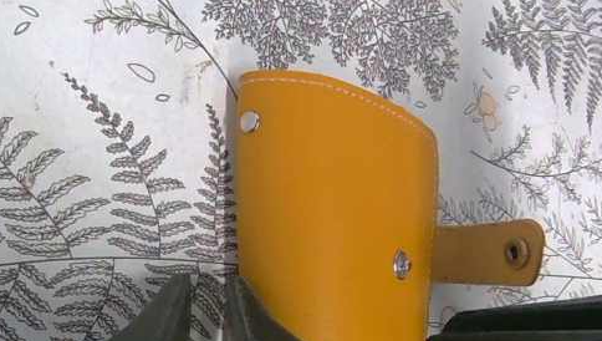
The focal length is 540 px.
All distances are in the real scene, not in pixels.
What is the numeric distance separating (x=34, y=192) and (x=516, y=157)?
0.667ft

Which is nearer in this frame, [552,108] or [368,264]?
[368,264]

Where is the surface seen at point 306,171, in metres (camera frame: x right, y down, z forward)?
(0.001, 0.000, 0.153)

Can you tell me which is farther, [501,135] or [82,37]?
[501,135]

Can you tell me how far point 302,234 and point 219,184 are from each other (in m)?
0.031

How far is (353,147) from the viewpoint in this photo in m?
0.159

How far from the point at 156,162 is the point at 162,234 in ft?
0.068

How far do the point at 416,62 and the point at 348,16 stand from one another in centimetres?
3.5

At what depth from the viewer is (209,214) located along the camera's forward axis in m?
0.157

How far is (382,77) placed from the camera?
0.211 m

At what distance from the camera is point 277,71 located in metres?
0.159

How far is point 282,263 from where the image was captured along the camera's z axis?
147mm

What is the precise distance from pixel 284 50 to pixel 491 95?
10.8 cm

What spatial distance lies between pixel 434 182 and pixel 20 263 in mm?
130

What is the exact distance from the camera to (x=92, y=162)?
139mm

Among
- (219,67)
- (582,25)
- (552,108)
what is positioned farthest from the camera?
(582,25)

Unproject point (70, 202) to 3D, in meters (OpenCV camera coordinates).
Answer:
(-0.061, 0.008, 0.133)

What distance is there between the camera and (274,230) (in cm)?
14.9

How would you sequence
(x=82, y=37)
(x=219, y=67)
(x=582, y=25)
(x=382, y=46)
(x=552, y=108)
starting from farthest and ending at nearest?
(x=582, y=25), (x=552, y=108), (x=382, y=46), (x=219, y=67), (x=82, y=37)

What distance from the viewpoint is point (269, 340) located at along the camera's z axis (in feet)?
0.315

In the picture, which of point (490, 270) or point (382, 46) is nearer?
point (490, 270)

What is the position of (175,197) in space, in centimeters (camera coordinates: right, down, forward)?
(-3.6, 0.8, 15.1)

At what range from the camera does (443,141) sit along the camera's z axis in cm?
22.5
